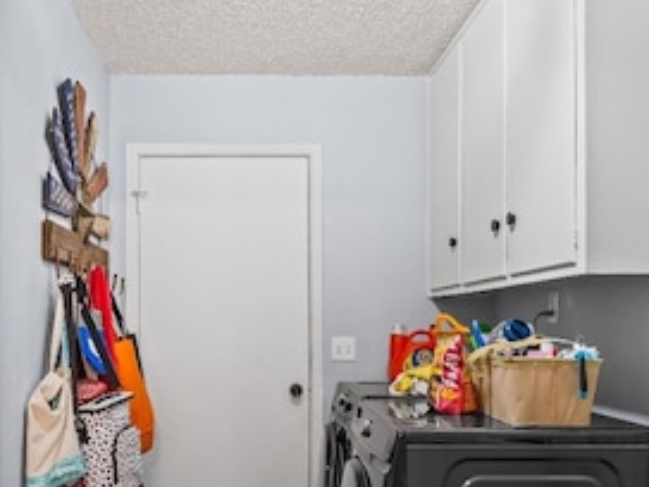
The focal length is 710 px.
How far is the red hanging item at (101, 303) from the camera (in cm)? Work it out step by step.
Edge pixels: (95, 265), (111, 353)
Physical size ≈ 33.2 cm
Apparent size = √((111 - 95)² + (353 - 265)²) = 89 px
Depth = focal length · physical size / apparent size = 710 · 33.2 / 89 = 264.9 cm
